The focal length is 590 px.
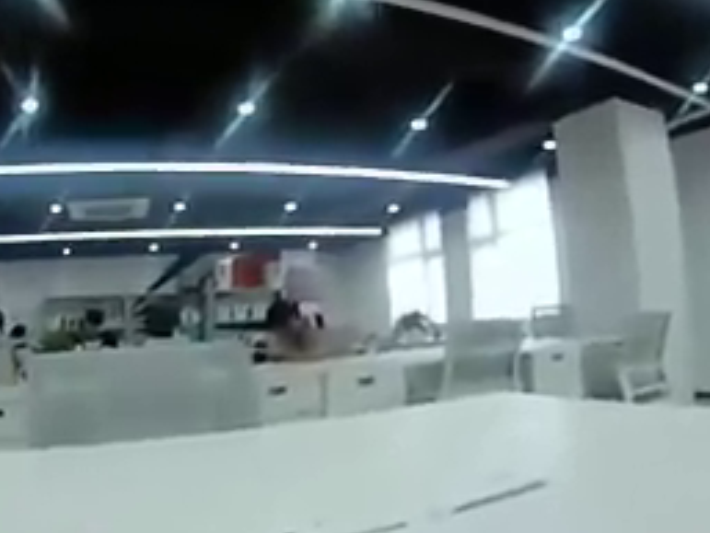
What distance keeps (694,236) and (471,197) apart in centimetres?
238.6

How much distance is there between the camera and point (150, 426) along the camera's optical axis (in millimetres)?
1045

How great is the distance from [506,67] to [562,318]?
200.5 cm

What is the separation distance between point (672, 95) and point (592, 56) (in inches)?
42.12

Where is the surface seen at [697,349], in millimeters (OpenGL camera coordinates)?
(3008, -662, -4451)

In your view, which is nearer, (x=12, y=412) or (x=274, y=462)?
(x=274, y=462)

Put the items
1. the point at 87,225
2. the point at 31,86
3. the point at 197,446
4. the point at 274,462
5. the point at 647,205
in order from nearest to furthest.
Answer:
the point at 274,462 → the point at 197,446 → the point at 31,86 → the point at 647,205 → the point at 87,225

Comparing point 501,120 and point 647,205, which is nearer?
point 647,205

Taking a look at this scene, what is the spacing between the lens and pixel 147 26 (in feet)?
10.78

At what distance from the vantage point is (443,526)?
1.505ft

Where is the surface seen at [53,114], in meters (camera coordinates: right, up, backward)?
(-2.357, 1.246, -4.062)

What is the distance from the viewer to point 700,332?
443.5 cm

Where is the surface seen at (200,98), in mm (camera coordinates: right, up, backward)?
(-1180, 1312, -4258)

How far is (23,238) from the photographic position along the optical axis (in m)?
5.27

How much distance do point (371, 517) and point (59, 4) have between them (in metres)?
3.46

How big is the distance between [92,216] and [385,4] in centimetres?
356.4

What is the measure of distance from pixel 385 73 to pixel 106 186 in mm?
2936

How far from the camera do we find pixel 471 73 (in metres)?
4.24

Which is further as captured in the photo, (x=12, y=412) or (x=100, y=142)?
(x=100, y=142)

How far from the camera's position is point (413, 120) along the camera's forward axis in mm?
4969

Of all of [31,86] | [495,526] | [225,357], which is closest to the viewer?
[495,526]

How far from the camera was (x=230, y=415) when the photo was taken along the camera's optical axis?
1099 mm

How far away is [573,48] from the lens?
3.65 meters
